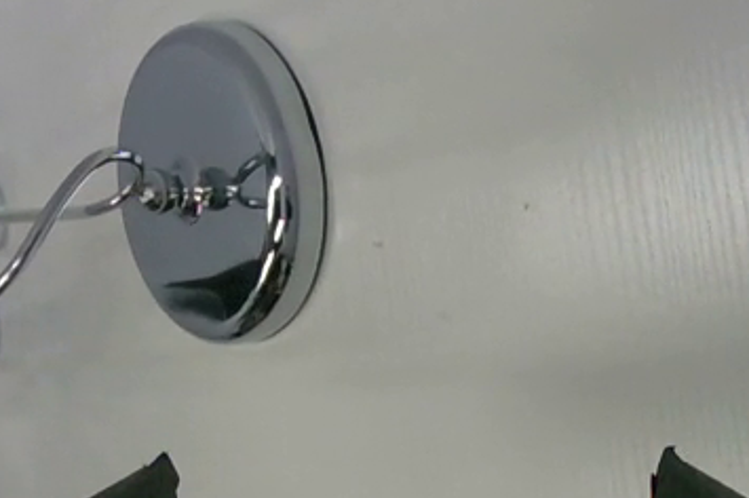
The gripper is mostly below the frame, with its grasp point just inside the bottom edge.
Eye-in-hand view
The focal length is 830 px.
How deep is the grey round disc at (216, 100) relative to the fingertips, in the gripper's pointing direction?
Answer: 238mm
